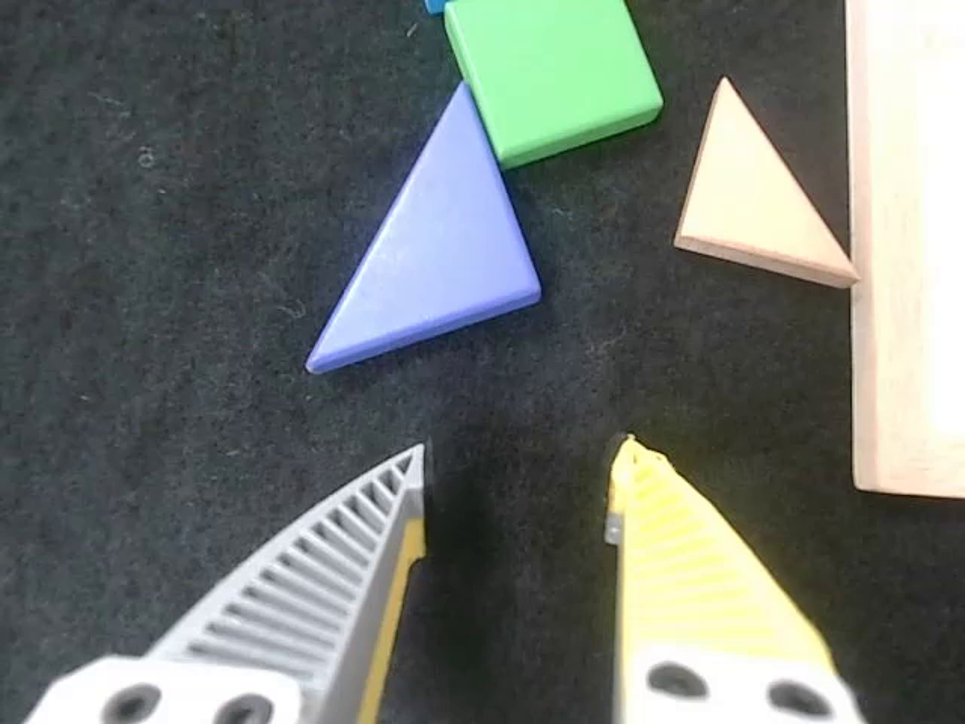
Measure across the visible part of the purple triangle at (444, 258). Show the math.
Real size ≈ 3.3 cm
Endpoints: (382, 224), (528, 305)
Apparent size = √((528 − 382)² + (305 − 224)²) = 167 px
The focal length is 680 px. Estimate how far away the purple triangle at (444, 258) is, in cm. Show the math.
Depth = focal length × real size ÷ apparent size = 680 × 3.3 ÷ 167 = 13.4 cm
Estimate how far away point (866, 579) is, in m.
0.131
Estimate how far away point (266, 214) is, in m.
0.147
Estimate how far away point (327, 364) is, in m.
0.133
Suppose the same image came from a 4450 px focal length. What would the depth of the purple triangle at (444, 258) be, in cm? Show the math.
Depth = focal length × real size ÷ apparent size = 4450 × 3.3 ÷ 167 = 87.9 cm
